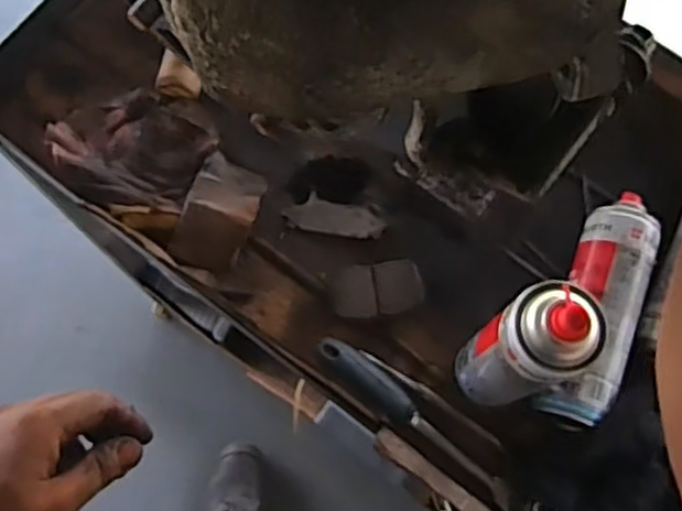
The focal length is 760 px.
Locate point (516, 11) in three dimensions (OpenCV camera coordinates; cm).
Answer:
(3.7, -5.1, 15.9)

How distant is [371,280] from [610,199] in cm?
23.8

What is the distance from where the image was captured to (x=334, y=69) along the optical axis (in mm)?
166

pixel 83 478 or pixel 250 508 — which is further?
pixel 250 508

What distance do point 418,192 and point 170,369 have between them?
0.834 metres

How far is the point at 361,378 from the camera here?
664 millimetres

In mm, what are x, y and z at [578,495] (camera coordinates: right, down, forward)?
(196, 197, 630)

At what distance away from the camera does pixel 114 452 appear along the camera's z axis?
42.7cm

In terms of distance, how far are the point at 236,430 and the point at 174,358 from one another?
0.178 m

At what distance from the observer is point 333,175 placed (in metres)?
0.745

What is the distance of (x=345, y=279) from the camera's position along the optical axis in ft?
2.269

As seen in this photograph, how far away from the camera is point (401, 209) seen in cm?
73.2

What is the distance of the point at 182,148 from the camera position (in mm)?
739

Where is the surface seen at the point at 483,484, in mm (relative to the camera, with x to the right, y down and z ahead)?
(120, 193, 645)

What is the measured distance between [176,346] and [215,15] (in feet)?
4.322

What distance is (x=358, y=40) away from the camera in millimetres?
159

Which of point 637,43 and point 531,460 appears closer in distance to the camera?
point 637,43

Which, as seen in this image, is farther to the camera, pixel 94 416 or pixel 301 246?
pixel 301 246

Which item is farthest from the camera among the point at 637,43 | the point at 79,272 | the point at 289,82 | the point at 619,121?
the point at 79,272

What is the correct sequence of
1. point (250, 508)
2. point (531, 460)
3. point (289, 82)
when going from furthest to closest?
point (250, 508) → point (531, 460) → point (289, 82)

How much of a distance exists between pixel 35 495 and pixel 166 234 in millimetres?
372

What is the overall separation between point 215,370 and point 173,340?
0.323 ft

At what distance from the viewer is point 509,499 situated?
0.641 meters
